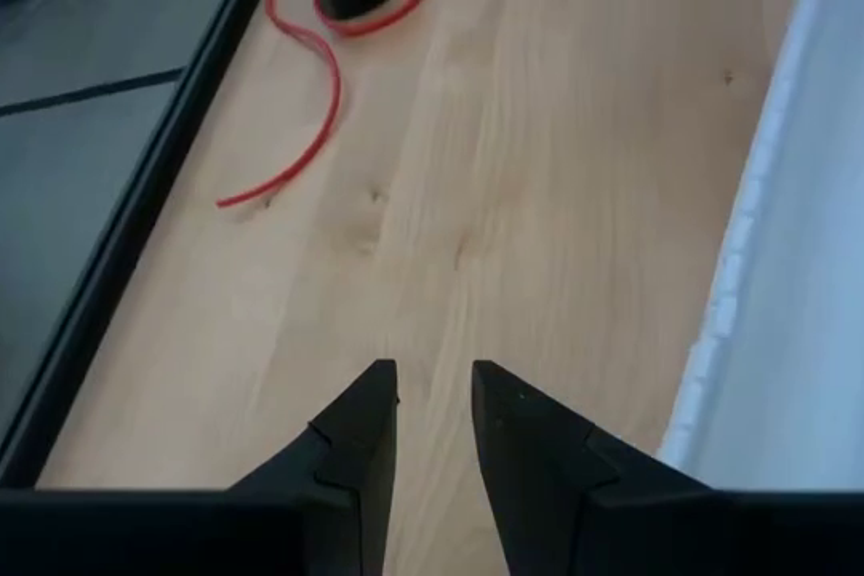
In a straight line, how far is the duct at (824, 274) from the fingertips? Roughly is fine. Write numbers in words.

fifteen centimetres

